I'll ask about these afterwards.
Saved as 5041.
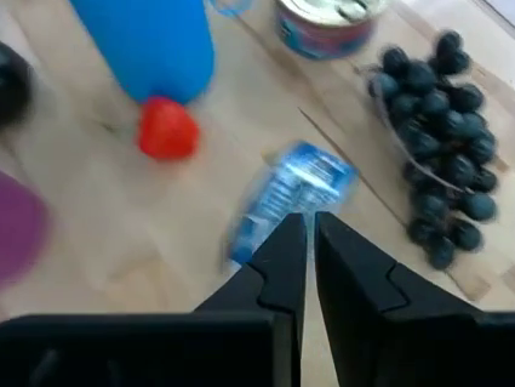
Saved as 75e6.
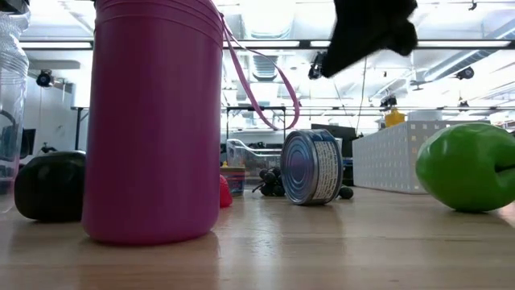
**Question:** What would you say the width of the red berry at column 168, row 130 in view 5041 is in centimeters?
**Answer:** Probably around 3.8cm.

